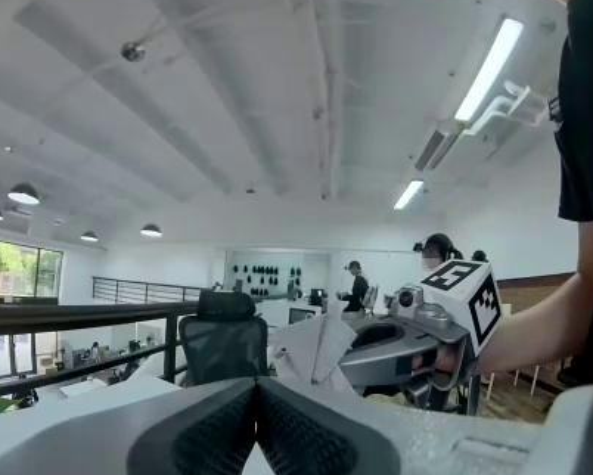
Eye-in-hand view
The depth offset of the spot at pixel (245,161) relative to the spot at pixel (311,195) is -1.19 metres.
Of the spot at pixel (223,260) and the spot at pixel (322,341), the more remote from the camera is the spot at pixel (223,260).
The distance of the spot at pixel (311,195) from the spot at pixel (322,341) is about 5.48 metres.
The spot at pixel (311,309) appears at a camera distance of 1.93 metres.
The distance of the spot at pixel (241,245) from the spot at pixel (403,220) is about 3.94 metres.
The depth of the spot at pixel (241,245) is 5.33 metres.
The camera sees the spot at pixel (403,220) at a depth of 5.20 metres.
